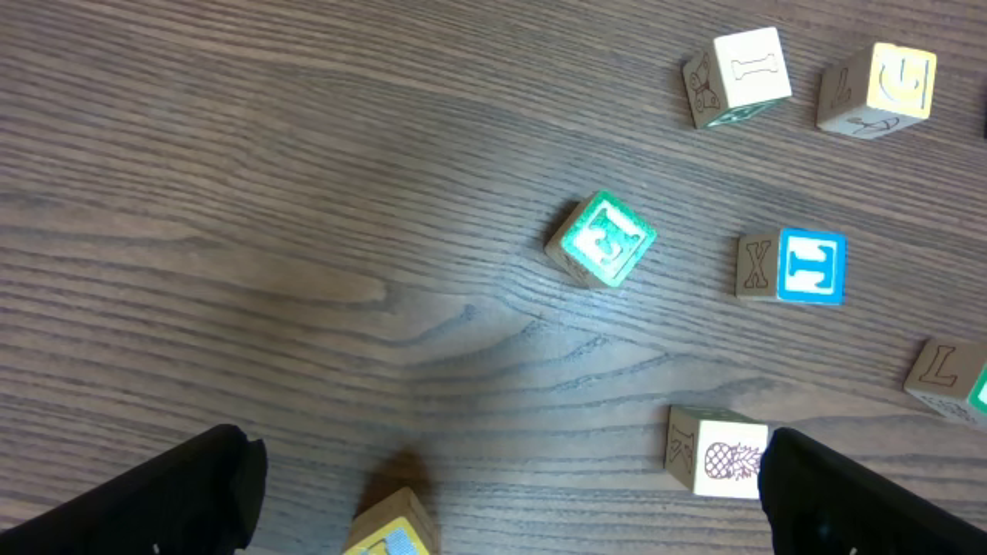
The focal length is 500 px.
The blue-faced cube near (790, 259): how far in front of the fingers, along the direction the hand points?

121 millimetres

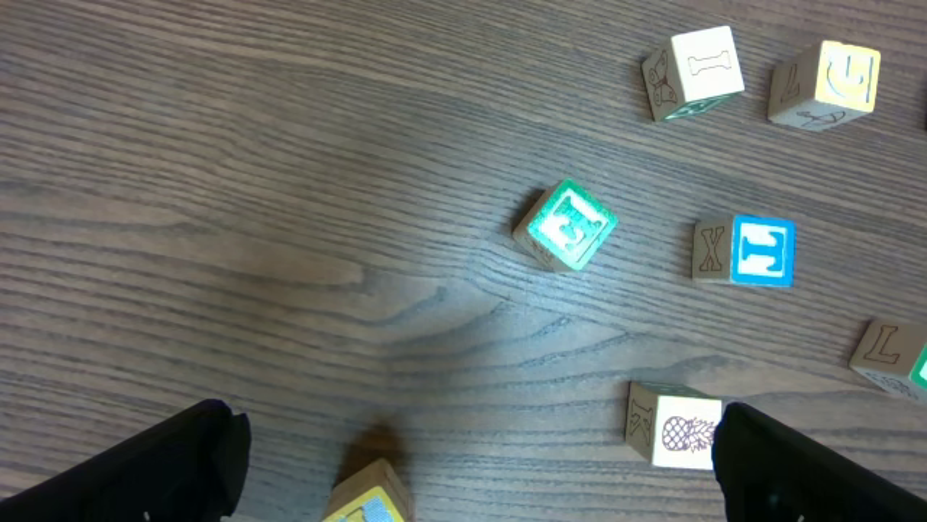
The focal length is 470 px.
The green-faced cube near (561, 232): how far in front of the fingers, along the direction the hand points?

116 millimetres

